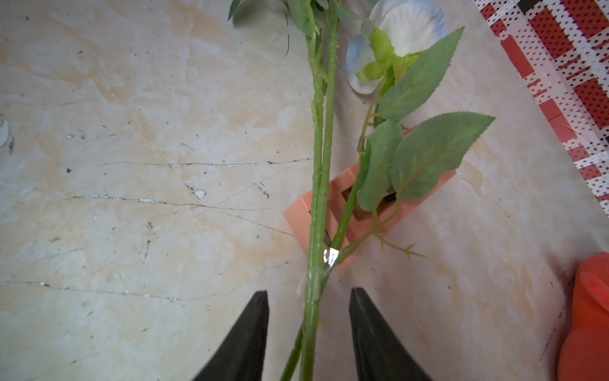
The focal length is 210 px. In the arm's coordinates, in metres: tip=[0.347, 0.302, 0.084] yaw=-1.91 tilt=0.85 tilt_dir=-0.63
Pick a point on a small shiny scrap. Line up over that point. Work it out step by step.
Small shiny scrap: at (330, 256)
Going straight down, the gripper lands at: (278, 293)
Offset right in the image ≈ 0.018 m
Offset up in the image ≈ 0.022 m
Image right, in the arm's axes = (cos(yaw), sin(yaw)) = (cos(-1.91), sin(-1.91)) = (-0.333, -0.943)
Image up, in the arm's axes = (-sin(yaw), cos(yaw)) = (0.943, -0.333)
Move = offset right × image right + offset up × image up = 0.018 × (-0.333, -0.943) + 0.022 × (0.943, -0.333) = (0.015, -0.024) m
Goal = tip + move = (0.347, 0.302) + (0.015, -0.024) = (0.362, 0.278) m
Distance to move = √(0.015² + (-0.024)²) = 0.028 m
Lined up to begin with (within 0.02 m)? 0.028 ≥ 0.02, so no
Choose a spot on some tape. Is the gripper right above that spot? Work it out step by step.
Tape: at (298, 216)
Going straight down, the gripper lands at: (278, 293)
Offset right in the image ≈ 0.006 m
Offset up in the image ≈ 0.049 m
Image right, in the arm's axes = (cos(yaw), sin(yaw)) = (cos(-1.91), sin(-1.91)) = (-0.333, -0.943)
Image up, in the arm's axes = (-sin(yaw), cos(yaw)) = (0.943, -0.333)
Move = offset right × image right + offset up × image up = 0.006 × (-0.333, -0.943) + 0.049 × (0.943, -0.333) = (0.044, -0.022) m
Goal = tip + move = (0.347, 0.302) + (0.044, -0.022) = (0.391, 0.280) m
Distance to move = √(0.044² + (-0.022)²) = 0.049 m
Lined up (within 0.02 m)? 0.049 ≥ 0.02, so no
